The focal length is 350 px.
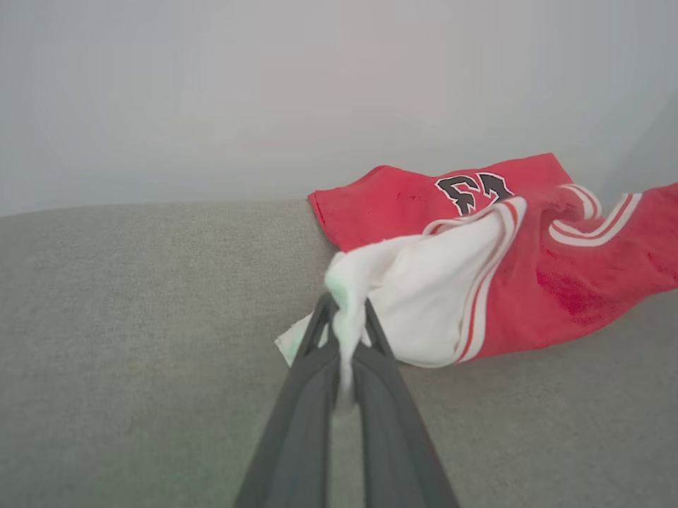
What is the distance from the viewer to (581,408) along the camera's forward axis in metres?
0.208

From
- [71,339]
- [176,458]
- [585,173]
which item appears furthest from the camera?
[585,173]

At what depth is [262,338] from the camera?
0.229 m

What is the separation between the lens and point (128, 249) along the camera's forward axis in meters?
0.283

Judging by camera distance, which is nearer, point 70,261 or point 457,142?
point 70,261

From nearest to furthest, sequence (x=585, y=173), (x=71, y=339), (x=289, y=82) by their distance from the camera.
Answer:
1. (x=71, y=339)
2. (x=289, y=82)
3. (x=585, y=173)

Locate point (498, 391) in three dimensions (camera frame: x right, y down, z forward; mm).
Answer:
(98, 84, 212)

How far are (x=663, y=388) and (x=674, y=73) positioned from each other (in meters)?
0.502

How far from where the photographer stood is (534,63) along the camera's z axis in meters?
0.418

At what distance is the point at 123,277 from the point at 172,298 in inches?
1.80

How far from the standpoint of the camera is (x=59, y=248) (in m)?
0.278

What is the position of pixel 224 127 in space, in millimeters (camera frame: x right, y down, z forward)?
(-139, -155, 419)

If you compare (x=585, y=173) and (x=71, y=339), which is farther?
(x=585, y=173)

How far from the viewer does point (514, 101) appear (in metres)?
0.451

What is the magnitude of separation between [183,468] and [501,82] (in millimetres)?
504

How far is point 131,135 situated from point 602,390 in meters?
0.517

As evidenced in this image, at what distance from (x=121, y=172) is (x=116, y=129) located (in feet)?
0.201

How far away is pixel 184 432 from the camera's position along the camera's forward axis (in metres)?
0.186

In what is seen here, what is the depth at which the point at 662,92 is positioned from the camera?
1.575ft

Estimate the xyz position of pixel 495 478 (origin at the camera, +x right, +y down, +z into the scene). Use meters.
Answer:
(0.081, 0.117, 0.179)

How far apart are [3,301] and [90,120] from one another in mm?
247

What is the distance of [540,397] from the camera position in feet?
0.693

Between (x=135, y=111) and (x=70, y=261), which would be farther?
(x=135, y=111)
